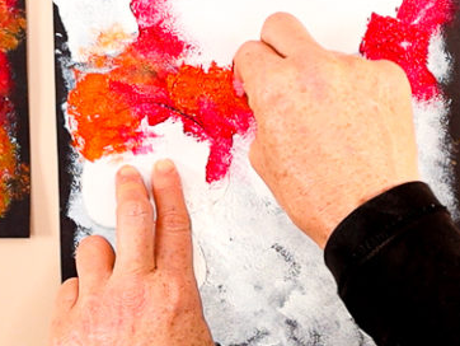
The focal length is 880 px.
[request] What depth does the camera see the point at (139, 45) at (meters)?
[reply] 0.510
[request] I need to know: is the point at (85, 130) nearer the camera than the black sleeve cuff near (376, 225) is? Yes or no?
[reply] no
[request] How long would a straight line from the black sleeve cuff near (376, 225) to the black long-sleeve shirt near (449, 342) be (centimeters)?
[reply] 5.9
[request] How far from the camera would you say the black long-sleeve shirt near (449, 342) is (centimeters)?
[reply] 37.5
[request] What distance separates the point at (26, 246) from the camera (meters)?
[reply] 0.525
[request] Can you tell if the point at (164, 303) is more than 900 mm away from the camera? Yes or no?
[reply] no
